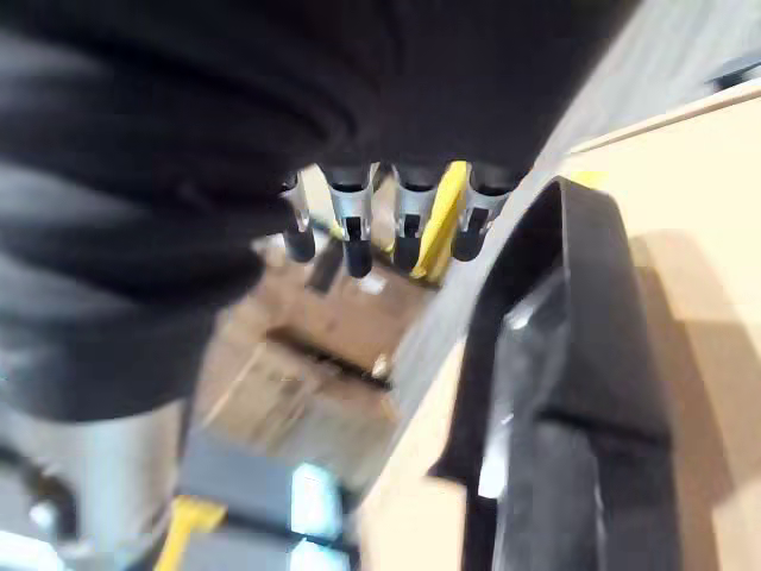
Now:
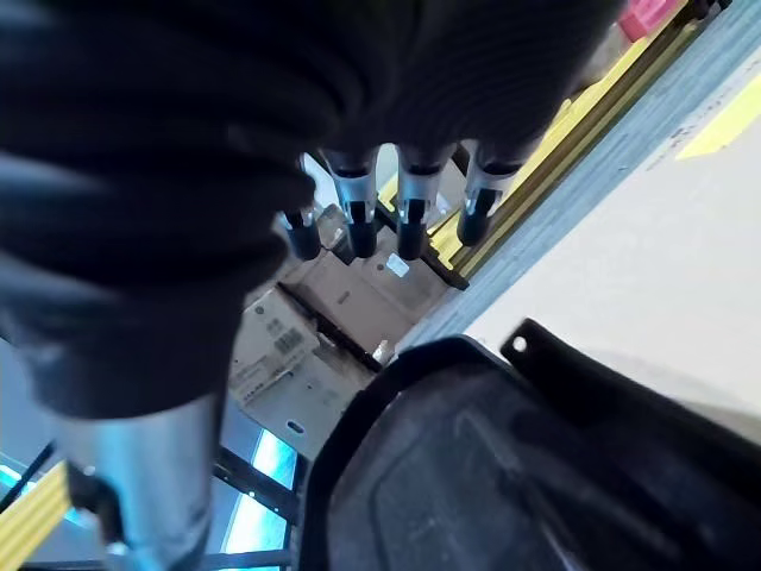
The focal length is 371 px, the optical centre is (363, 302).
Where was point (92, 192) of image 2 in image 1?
on the gripper
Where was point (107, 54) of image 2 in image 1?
on the gripper
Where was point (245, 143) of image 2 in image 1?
on the gripper
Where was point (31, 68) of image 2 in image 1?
on the gripper
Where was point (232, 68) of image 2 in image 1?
on the gripper
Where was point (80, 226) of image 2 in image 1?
on the gripper
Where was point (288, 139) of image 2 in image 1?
on the gripper
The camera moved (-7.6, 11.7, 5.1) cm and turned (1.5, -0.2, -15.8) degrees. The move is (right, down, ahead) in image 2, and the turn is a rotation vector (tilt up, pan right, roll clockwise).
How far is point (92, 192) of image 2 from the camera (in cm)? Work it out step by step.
Match in image 1: it moves with the camera, so can't triangulate
Estimated depth ≈ 5.3 cm
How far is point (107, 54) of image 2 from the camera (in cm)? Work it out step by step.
Match in image 1: it moves with the camera, so can't triangulate
Estimated depth ≈ 4.5 cm
